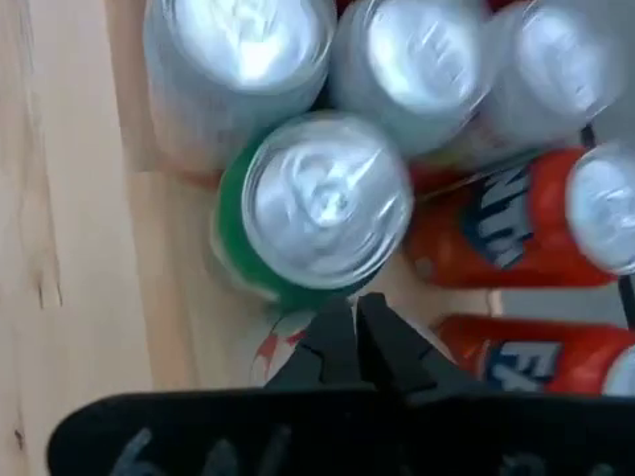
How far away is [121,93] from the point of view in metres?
0.275

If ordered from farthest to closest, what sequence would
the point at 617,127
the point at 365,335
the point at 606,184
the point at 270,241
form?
the point at 617,127 > the point at 606,184 > the point at 270,241 > the point at 365,335

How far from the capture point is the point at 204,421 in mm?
35

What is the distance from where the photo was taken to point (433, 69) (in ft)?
0.514

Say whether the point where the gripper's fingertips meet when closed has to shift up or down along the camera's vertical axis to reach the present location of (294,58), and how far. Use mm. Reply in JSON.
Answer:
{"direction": "up", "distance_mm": 77}

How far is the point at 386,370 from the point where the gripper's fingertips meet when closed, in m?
0.037

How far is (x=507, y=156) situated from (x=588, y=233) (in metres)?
0.052

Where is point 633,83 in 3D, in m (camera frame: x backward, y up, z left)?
(-1.725, 0.623, -1.274)

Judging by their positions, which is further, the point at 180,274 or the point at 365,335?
the point at 180,274

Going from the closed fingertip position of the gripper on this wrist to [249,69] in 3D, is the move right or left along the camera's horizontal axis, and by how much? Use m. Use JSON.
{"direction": "left", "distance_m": 0.031}

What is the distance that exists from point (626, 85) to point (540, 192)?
1.996 metres

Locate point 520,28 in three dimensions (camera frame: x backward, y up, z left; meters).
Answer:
(-0.177, 0.087, -0.084)

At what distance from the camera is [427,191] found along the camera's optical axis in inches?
10.98

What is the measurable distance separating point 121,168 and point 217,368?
0.139 meters

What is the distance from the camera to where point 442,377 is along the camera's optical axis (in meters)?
0.065

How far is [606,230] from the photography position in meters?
0.180

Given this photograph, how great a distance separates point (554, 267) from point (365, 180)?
0.348ft

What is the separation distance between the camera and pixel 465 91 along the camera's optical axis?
16.0 cm

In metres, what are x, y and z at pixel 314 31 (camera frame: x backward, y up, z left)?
(-0.143, 0.069, 0.001)

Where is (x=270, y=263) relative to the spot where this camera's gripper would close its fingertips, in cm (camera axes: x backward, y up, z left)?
(-1.9, 1.2, 2.4)

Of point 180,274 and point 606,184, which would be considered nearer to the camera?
point 606,184

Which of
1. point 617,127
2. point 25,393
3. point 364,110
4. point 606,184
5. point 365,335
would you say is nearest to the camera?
point 365,335

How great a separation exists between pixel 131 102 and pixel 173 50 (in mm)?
168

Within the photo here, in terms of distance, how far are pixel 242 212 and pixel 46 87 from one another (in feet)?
0.700

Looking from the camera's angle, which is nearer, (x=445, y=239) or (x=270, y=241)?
(x=270, y=241)

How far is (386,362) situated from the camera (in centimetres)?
7.1

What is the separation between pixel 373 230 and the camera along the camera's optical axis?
13.6 centimetres
